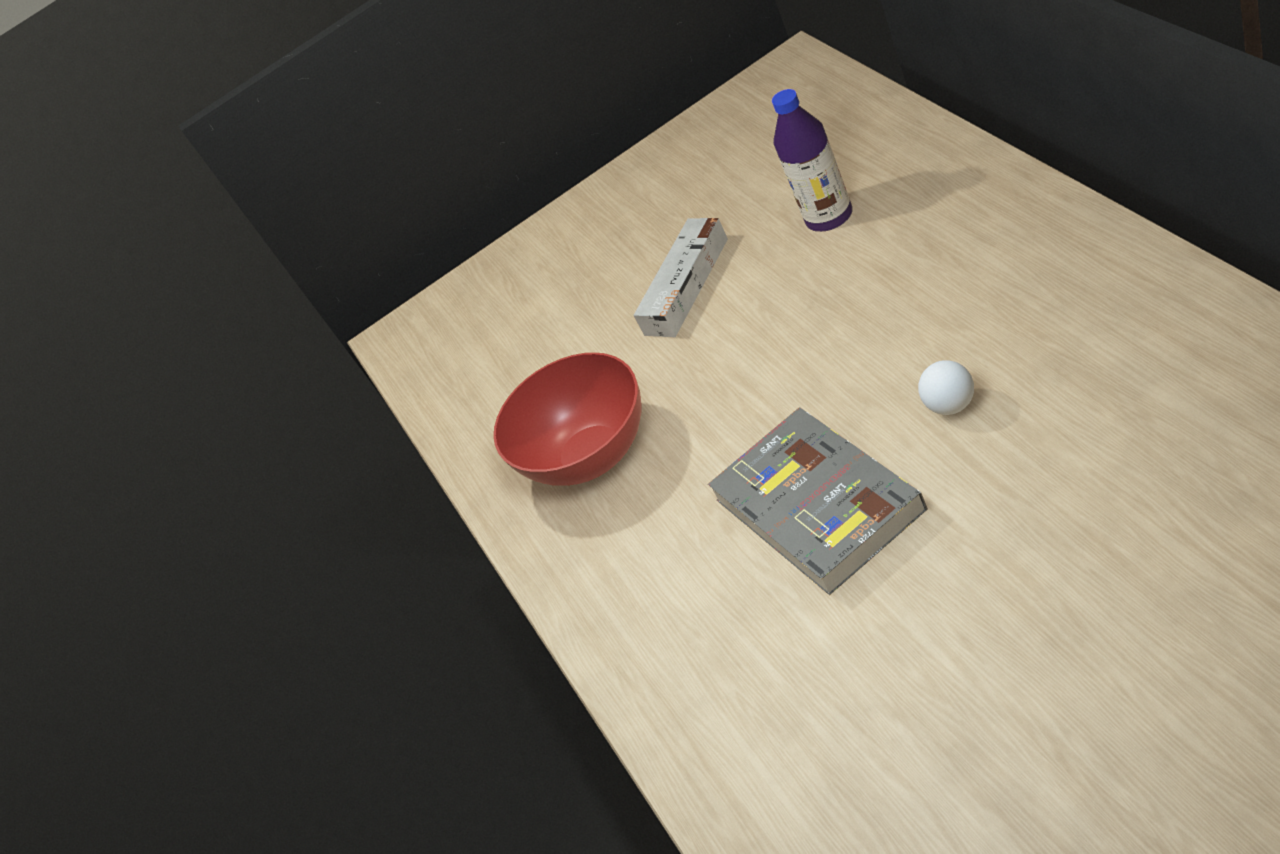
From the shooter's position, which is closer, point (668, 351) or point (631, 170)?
point (668, 351)

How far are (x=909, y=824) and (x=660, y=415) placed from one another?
60.7cm

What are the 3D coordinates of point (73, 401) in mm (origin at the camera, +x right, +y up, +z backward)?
(-1355, 61, -3354)

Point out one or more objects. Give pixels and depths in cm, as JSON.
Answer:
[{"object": "bowl", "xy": [570, 419], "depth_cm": 167.6}, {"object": "book", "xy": [817, 499], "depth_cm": 142.4}]

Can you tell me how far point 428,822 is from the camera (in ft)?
7.008

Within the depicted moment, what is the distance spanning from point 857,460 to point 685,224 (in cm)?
49.5

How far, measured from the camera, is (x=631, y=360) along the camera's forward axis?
172.3 centimetres

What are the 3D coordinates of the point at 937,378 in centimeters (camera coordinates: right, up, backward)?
(30.4, 5.0, -143.4)

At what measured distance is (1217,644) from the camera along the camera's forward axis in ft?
3.896

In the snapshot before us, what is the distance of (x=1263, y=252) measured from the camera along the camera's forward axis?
1.659 meters

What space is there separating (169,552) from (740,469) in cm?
171.0

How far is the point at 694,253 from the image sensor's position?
5.752 feet

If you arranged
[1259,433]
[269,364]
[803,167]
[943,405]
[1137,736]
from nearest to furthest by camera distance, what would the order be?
1. [1137,736]
2. [1259,433]
3. [943,405]
4. [803,167]
5. [269,364]

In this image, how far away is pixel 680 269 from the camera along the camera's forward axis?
1.743m

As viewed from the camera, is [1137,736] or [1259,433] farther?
[1259,433]

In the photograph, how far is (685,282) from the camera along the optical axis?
1729 mm

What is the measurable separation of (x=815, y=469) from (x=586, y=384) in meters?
0.341

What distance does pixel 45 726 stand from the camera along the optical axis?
2.618 meters
